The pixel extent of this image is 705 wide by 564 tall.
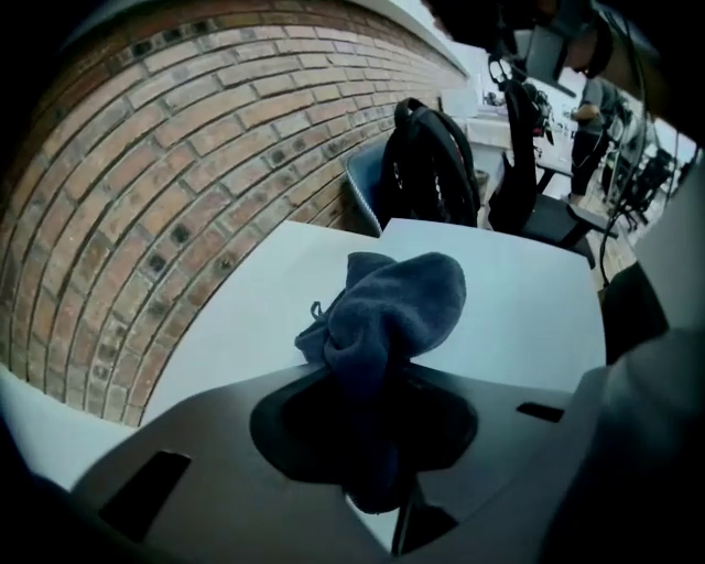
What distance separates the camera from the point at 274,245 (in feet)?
1.17

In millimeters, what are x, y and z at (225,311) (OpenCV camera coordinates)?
(-262, 59, 280)

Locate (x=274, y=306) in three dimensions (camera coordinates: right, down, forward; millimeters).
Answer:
(-131, 40, 250)

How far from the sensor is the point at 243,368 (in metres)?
0.20

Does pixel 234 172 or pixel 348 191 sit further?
pixel 348 191

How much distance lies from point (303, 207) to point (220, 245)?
243 millimetres

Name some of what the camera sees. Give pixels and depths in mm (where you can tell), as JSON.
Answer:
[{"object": "black backpack", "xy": [434, 164], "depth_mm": 379}, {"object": "dark blue cloth", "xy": [391, 303]}]

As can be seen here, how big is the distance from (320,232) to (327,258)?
82 mm

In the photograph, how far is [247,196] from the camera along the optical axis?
1.042 ft

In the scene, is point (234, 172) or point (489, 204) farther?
point (489, 204)

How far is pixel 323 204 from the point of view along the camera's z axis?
49.5cm

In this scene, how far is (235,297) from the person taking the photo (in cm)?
29.3

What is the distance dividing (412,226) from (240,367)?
302 millimetres

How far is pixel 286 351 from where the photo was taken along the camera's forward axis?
0.655 ft

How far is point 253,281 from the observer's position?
0.30 metres

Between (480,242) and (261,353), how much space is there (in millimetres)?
299

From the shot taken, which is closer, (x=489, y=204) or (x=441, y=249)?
(x=441, y=249)

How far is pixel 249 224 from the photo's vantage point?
345 mm
